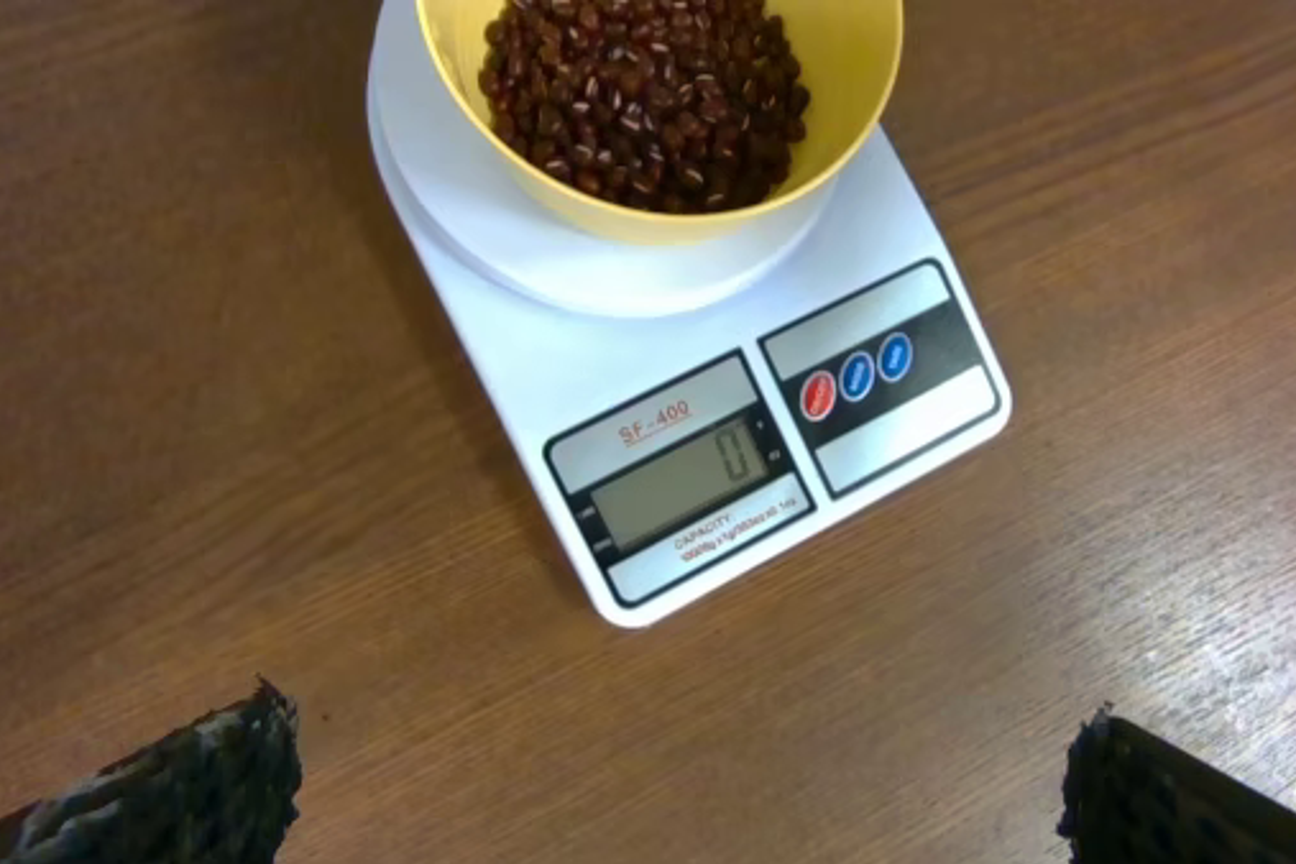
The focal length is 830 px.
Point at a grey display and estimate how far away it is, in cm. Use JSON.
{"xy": [709, 469], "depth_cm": 25.3}
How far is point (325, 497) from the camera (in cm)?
25.2
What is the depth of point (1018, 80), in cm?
31.0
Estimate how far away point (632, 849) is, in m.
0.252
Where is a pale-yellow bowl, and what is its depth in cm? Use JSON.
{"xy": [857, 60], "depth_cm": 22.4}
